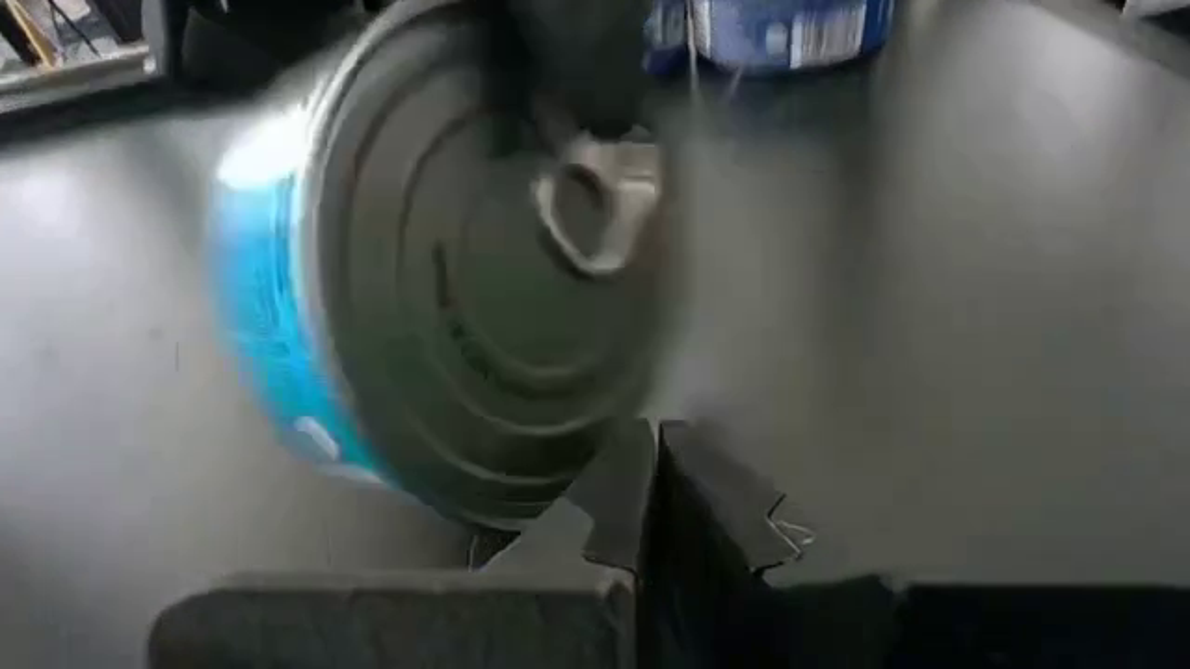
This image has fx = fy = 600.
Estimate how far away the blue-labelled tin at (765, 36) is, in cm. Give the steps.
Real size ~ 7.7 cm
Endpoints: (694, 36), (887, 36)
Size in the image = 887 - 694 = 193 px
Distance from the camera = focal length * real size / size in the image = 600 * 7.7 / 193 = 23.9 cm
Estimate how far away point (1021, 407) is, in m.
0.122
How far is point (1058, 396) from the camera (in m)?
0.123
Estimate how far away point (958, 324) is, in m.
0.140
